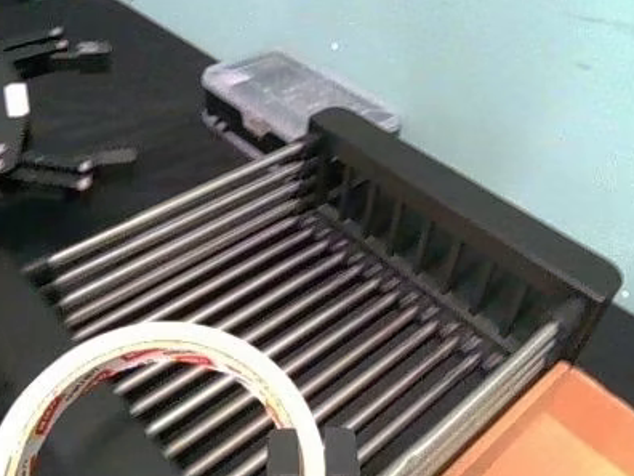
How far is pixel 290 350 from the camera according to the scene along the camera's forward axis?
0.374 m

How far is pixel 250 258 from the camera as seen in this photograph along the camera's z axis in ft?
1.381

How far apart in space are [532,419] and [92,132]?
1.390ft

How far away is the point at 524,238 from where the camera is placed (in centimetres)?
34.3

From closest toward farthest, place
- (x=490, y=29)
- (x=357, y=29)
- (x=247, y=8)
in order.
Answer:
(x=490, y=29) < (x=357, y=29) < (x=247, y=8)

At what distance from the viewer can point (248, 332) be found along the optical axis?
375 mm

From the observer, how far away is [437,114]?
485 mm

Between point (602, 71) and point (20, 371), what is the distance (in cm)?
35.0

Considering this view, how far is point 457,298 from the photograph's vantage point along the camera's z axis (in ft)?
1.300

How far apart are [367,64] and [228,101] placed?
0.387 ft

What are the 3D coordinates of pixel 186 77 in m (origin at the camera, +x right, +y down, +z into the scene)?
(-0.133, -0.163, 0.640)

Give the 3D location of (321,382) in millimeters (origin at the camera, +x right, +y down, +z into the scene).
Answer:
(2, 81, 352)

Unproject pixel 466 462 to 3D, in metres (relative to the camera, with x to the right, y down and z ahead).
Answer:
(0.069, 0.104, 0.292)

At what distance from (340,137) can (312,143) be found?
2.1 centimetres

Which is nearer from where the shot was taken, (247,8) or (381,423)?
(381,423)

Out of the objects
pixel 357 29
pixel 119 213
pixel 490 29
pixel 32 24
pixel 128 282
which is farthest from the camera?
pixel 32 24

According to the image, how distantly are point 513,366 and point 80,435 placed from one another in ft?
0.615

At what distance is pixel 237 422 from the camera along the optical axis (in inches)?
13.38

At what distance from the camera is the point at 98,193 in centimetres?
48.7

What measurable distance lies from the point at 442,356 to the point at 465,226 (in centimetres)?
7.8

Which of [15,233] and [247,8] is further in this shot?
[247,8]

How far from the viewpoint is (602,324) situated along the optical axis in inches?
16.55

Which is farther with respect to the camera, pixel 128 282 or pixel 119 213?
pixel 119 213
